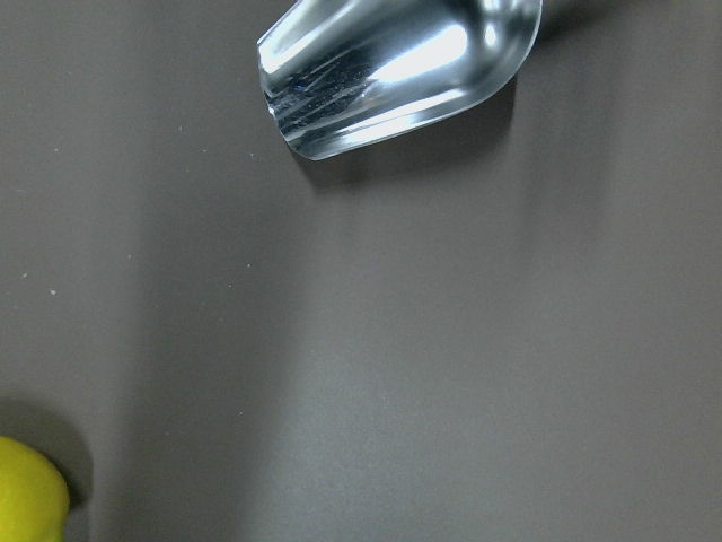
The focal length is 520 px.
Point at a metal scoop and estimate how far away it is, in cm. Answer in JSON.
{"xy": [359, 72], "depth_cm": 27.0}
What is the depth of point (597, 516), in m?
0.299
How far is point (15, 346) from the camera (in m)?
0.314
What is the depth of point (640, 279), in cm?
28.8
